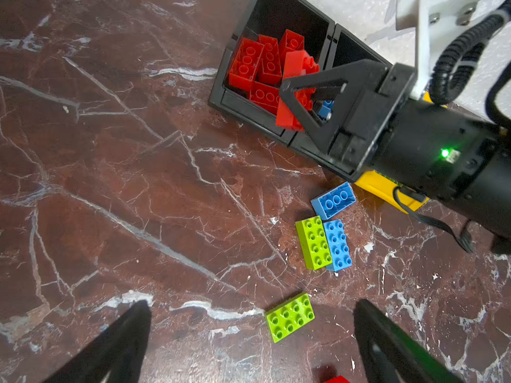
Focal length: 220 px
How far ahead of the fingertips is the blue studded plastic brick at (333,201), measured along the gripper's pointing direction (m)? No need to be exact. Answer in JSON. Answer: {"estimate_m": 0.22}
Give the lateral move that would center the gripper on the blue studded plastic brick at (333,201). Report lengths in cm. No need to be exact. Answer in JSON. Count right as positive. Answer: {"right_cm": 12}
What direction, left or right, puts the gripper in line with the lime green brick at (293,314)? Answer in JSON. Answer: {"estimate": "right"}
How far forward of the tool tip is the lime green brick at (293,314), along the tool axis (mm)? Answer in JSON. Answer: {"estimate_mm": 116}
